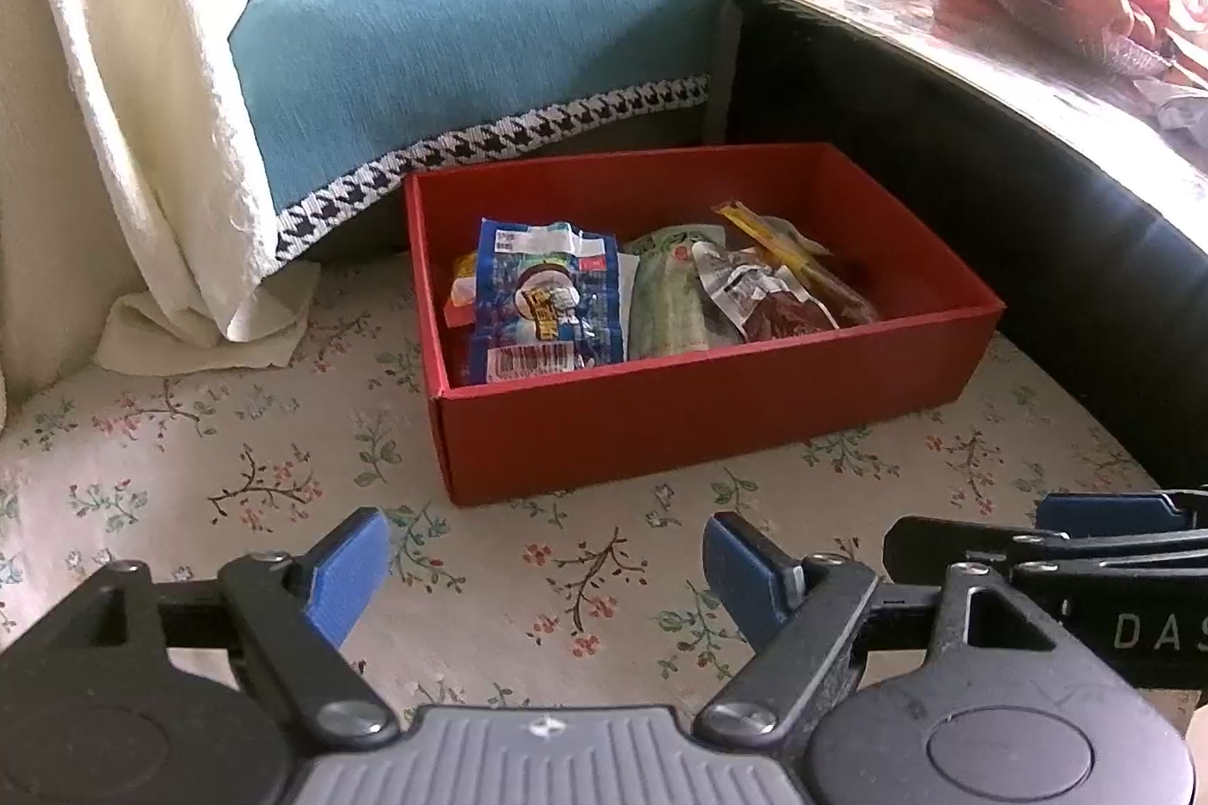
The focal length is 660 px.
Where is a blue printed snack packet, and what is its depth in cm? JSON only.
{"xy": [547, 282], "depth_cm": 30.9}
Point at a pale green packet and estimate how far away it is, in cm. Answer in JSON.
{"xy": [665, 322], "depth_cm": 34.5}
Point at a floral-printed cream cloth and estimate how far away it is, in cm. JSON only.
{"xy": [556, 599], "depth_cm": 25.5}
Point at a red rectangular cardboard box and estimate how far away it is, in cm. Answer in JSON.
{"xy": [537, 434], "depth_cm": 26.1}
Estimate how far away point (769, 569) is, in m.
0.105
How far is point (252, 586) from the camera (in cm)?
8.7
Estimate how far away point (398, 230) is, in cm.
40.9
